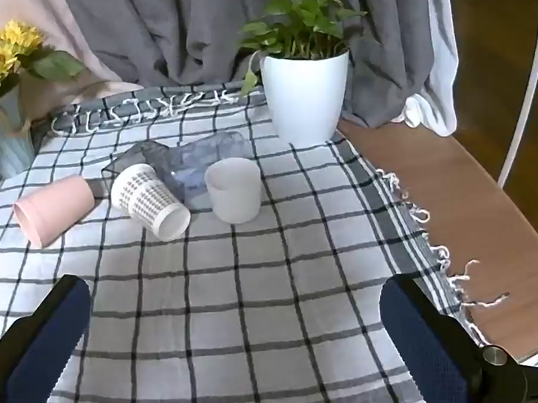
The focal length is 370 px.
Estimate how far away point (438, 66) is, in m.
0.542
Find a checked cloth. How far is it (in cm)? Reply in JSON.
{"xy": [230, 349], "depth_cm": 32.8}
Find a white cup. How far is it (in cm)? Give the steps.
Pixel: (234, 182)
Opposite edges: (229, 157), (240, 223)
Span in the image = sqrt((240 - 229)^2 + (223 - 157)^2) = 67 px
True span: about 8.4 cm
Depth = focal length * true span / span in the image = 370 * 8.4 / 67 = 46.4 cm
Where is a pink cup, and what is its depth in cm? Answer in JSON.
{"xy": [44, 214], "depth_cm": 43.2}
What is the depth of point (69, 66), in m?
0.598
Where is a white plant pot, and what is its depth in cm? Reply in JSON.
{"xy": [304, 90], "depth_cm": 51.3}
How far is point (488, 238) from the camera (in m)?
0.391
